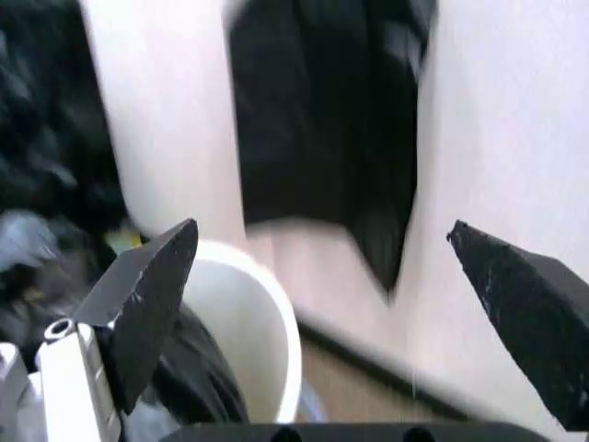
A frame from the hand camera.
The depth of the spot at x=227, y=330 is 14.7 in.
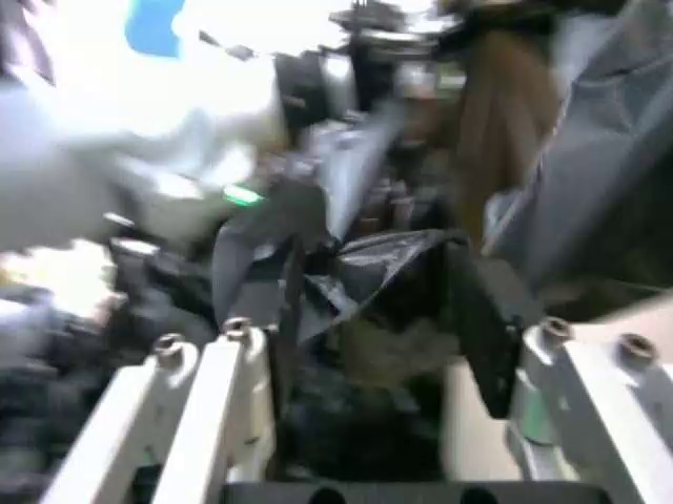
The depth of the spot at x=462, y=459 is 27.5 in.
